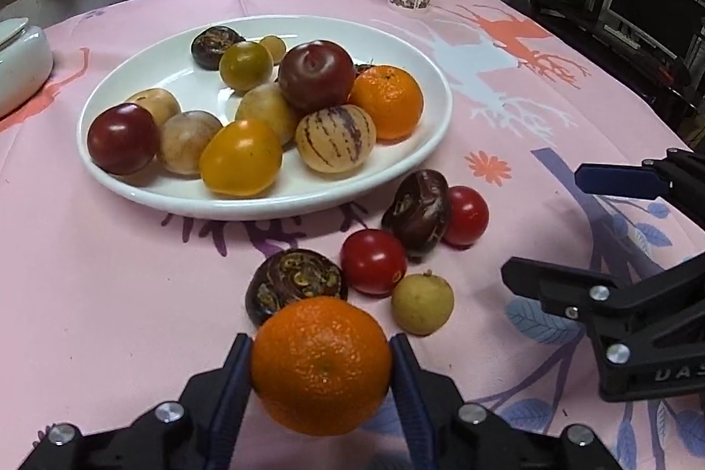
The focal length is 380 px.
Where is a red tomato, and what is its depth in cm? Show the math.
Position in the image: (372, 256)
Edges: (340, 263), (406, 263)
Size in the image = 406 − 340 = 66 px
Actual size ≈ 2.9 cm
Distance from the camera = focal length × actual size / size in the image = 380 × 2.9 / 66 = 16.7 cm
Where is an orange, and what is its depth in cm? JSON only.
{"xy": [321, 355], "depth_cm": 10.1}
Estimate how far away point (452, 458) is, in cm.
6.6
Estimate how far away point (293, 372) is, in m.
0.10
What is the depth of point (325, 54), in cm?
17.2
